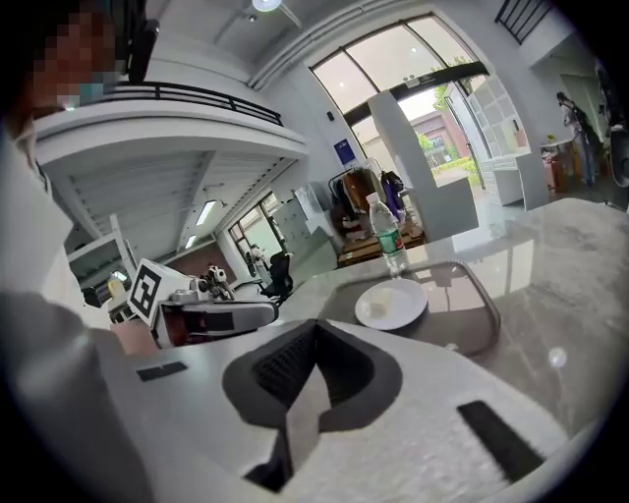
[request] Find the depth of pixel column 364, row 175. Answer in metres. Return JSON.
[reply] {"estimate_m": 2.479}
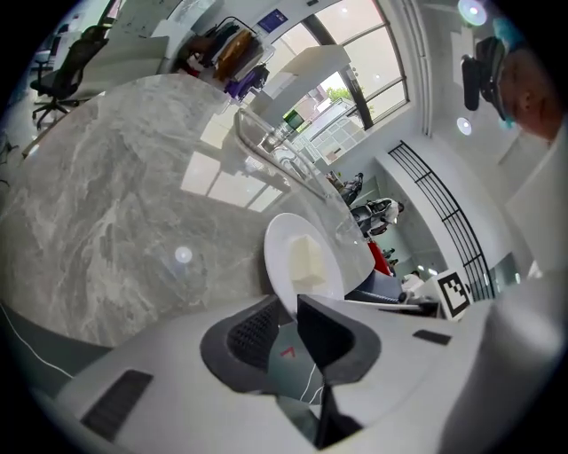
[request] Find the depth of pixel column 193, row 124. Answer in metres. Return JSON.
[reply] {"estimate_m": 0.141}
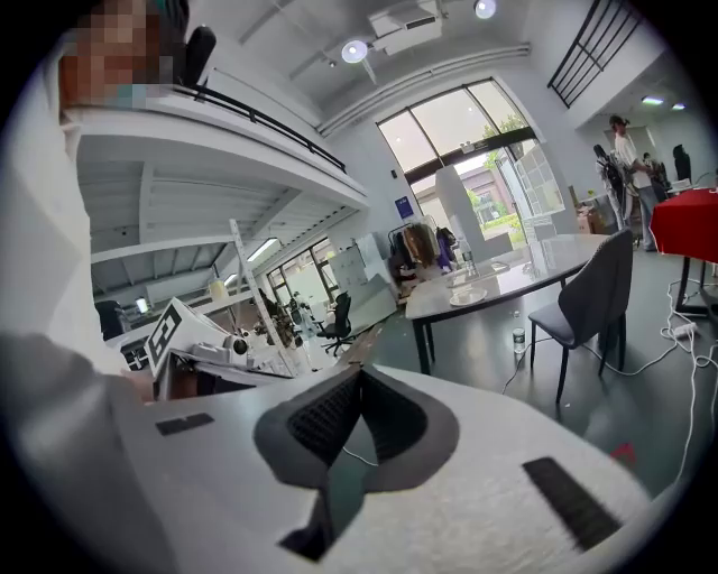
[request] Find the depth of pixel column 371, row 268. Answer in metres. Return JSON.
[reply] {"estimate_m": 3.768}
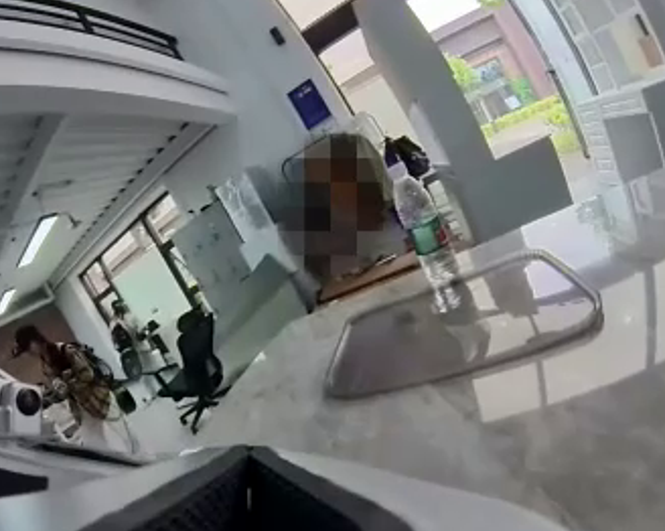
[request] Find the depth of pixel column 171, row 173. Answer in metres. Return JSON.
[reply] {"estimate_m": 3.633}
